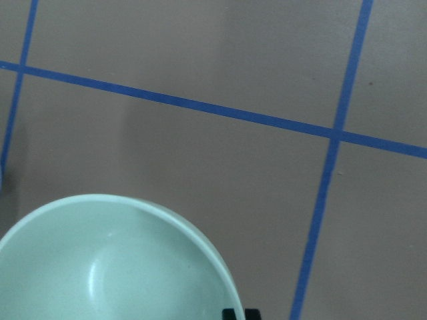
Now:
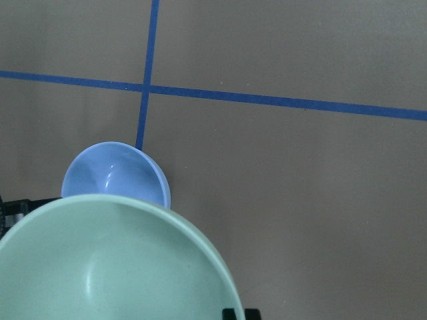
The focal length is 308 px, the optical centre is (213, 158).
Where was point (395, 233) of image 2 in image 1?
[230, 228]
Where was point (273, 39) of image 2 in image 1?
[140, 32]
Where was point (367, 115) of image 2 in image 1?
[215, 113]
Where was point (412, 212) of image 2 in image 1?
[246, 209]
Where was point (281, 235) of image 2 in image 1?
hidden
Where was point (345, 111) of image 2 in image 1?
[196, 107]
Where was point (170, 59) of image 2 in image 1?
[46, 42]
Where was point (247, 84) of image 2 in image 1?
[113, 73]
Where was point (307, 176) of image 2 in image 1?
[158, 168]
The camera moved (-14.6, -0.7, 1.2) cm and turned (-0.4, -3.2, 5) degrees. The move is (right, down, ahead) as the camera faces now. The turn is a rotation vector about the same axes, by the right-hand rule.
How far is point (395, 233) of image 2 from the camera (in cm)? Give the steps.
Same point in image 1: (230, 228)
Lens distortion: small
Without the rotation = (230, 228) rotated by (0.4, 3.2, -5) degrees = (253, 224)
Parallax in x = 253 − 395 = -142 px
Pixels from centre = 253 − 213 = 40 px
Depth = (focal length × move right − pixels from centre × move ahead) ÷ parallax = (308 × (-14.6) − 40 × 1.2) ÷ (-142) = (-4496.8 − 48) ÷ (-142) = -4544.8 ÷ (-142) = 32.0 cm
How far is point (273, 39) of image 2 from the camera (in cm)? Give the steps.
Same point in image 1: (140, 32)
Lens distortion: small
Without the rotation = (140, 32) rotated by (0.4, 3.2, -5) degrees = (147, 37)
Parallax in x = 147 − 273 = -126 px
Pixels from centre = 147 − 213 = -66 px
Depth = (focal length × move right − pixels from centre × move ahead) ÷ parallax = (308 × (-14.6) − (-66) × 1.2) ÷ (-126) = (-4496.8 − (-79.2)) ÷ (-126) = -4417.6 ÷ (-126) = 35.1 cm
